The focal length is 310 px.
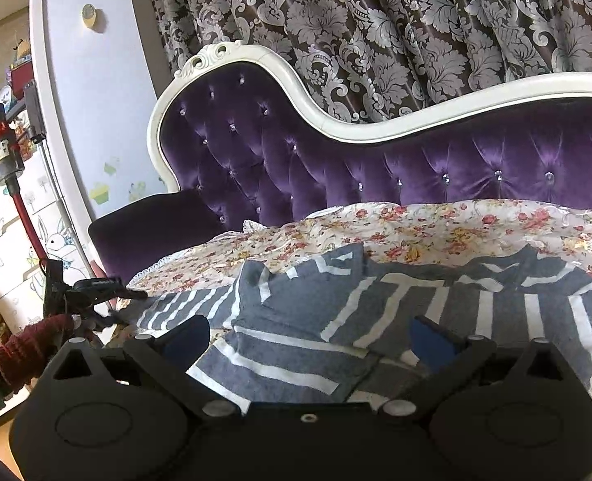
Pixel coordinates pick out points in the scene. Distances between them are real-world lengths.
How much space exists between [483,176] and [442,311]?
11.59 inches

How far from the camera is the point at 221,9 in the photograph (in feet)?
2.355

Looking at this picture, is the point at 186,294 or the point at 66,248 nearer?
the point at 186,294

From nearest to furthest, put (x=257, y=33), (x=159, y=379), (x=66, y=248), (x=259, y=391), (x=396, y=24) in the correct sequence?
(x=159, y=379)
(x=259, y=391)
(x=396, y=24)
(x=257, y=33)
(x=66, y=248)

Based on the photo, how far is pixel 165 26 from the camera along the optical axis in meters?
0.818

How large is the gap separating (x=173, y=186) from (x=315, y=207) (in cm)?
42.3

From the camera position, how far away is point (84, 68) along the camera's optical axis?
72.3 cm

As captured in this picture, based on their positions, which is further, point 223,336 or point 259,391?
point 223,336

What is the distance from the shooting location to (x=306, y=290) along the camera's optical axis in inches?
12.94

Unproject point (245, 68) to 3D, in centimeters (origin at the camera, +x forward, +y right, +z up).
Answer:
(70.7, -13.7, 44.9)

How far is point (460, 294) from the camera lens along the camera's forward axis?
0.759 feet

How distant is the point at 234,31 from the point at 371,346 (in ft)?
2.989

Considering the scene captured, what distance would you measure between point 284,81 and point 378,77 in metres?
0.246

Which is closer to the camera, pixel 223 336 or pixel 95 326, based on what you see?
pixel 223 336

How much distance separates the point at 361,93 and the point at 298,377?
23.11 inches

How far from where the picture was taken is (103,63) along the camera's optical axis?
0.759 meters

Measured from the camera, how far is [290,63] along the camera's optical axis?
0.683m

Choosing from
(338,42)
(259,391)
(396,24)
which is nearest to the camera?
(259,391)

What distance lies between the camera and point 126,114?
83.9cm

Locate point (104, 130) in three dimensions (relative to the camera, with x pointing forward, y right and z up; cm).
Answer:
(80.4, -62.1, 35.6)

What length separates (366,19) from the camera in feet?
1.451

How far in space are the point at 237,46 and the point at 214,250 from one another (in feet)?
1.838

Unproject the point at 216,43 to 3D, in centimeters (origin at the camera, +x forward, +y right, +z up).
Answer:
(75.0, -24.0, 57.8)
